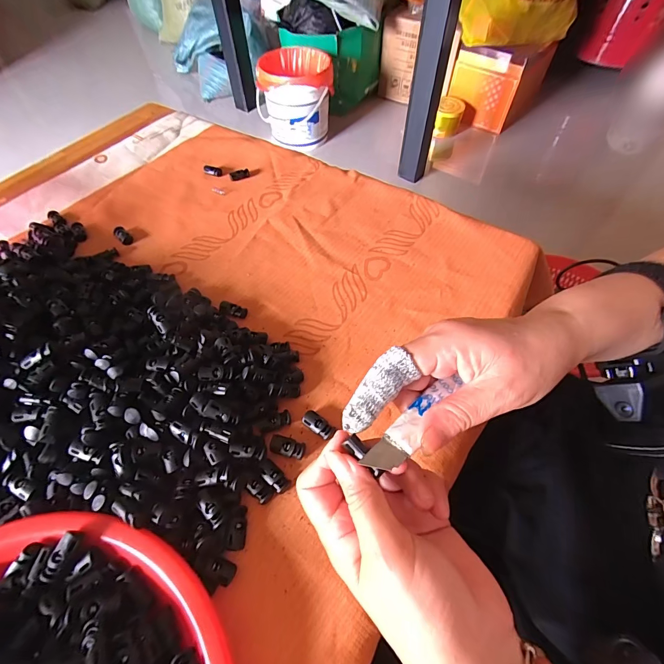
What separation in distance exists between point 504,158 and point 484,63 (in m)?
0.394

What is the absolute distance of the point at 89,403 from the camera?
0.893ft

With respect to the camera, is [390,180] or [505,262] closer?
[505,262]

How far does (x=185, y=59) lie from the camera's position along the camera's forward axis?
164.2 cm

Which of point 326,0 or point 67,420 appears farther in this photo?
point 326,0

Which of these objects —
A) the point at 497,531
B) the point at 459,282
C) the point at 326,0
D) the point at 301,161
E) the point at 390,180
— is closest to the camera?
the point at 497,531

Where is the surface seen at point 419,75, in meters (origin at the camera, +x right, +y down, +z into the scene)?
(0.274, -0.805, 1.108)

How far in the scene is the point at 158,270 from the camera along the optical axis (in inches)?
15.54

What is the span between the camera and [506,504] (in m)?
0.307

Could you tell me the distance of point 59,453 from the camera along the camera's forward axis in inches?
10.27

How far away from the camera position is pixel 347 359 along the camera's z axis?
0.328 meters

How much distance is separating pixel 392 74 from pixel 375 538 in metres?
1.852

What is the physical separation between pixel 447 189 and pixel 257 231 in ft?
4.781

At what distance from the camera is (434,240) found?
0.416 meters

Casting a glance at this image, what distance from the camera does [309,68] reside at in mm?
1346

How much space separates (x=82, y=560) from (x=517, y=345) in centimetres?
29.7

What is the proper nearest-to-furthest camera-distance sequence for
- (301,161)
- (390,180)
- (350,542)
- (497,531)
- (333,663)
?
(350,542) → (333,663) → (497,531) → (301,161) → (390,180)

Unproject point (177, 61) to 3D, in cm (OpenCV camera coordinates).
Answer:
(-72.2, -126.5, 165.0)

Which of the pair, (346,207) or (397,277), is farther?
(346,207)

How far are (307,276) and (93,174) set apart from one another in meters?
0.366

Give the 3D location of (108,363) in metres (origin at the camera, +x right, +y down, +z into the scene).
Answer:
(-0.180, 0.025, 0.283)

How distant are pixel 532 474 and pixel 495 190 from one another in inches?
65.02

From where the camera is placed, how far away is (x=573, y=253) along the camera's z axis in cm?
166.6
